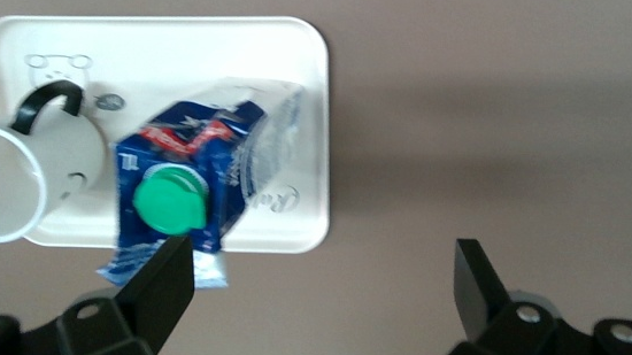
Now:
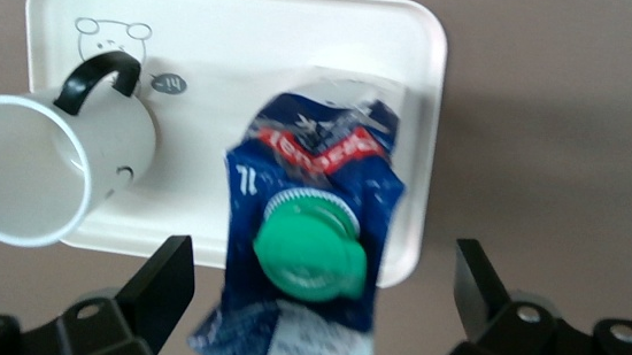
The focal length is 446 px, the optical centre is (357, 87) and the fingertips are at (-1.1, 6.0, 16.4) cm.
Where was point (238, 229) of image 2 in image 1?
[125, 194]
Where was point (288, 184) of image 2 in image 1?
[156, 161]
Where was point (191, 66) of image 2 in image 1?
[127, 86]
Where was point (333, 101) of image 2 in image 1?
[217, 104]
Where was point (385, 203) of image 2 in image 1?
[219, 168]
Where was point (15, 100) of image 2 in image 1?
out of view
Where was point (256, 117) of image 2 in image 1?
[150, 121]
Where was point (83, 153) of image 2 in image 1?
[37, 164]
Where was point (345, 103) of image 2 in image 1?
[225, 105]
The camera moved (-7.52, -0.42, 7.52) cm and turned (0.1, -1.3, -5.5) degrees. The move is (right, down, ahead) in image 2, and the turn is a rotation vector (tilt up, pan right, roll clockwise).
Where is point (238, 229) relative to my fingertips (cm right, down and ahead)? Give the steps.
In image 1: (125, 194)
Lens distortion: small
With the camera's turn undone = (125, 194) rotated by (-0.1, 1.3, 5.5) degrees = (129, 172)
Parallax in x = 129 - 238 = -109 px
Pixels from centre = 129 - 357 = -228 px
Depth = (focal length · move right - pixels from centre · move ahead) / parallax = (446 · (-7.52) - (-228) · 7.52) / (-109) = (-3353.92 - (-1714.56)) / (-109) = -1639.36 / (-109) = 15.0 cm
Right of the camera = (x - centre x) · depth / focal length = (238 - 357) · 15.0 / 446 = -4.0 cm
Down from the camera = (y - centre y) · depth / focal length = (229 - 87) · 15.0 / 446 = 4.8 cm
Offset = (right, down, depth) - fingertips = (-4.0, 4.8, 15.0) - (-1.1, 6.0, 16.4) = (-2.9, -1.2, -1.4) cm
Between the fingers? maybe
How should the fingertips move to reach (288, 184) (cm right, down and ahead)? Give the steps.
In image 1: (156, 161)
Lens distortion: small
With the camera's turn undone = (156, 161) rotated by (-0.1, 1.3, 5.5) degrees = (162, 142)
Parallax in x = 162 - 288 = -126 px
Pixels from centre = 162 - 357 = -195 px
Depth = (focal length · move right - pixels from centre · move ahead) / parallax = (446 · (-7.52) - (-195) · 7.52) / (-126) = (-3353.92 - (-1466.4)) / (-126) = -1887.52 / (-126) = 15.0 cm
Right of the camera = (x - centre x) · depth / focal length = (288 - 357) · 15.0 / 446 = -2.3 cm
Down from the camera = (y - centre y) · depth / focal length = (184 - 87) · 15.0 / 446 = 3.3 cm
Offset = (right, down, depth) - fingertips = (-2.3, 3.3, 15.0) - (-1.1, 6.0, 16.4) = (-1.2, -2.7, -1.4) cm
Between the fingers? no
